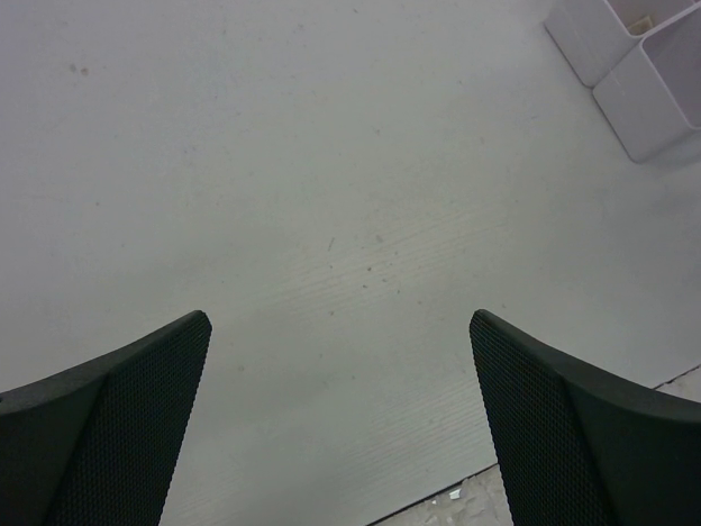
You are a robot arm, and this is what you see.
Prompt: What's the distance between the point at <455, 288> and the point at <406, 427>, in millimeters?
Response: 125 millimeters

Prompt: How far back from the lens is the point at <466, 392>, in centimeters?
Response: 36.3 centimeters

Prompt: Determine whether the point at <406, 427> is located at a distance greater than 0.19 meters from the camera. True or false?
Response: True

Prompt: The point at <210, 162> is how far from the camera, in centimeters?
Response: 39.5 centimeters

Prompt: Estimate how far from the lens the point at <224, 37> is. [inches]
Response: 16.8 inches

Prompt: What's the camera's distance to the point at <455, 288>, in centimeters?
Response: 38.3 centimeters

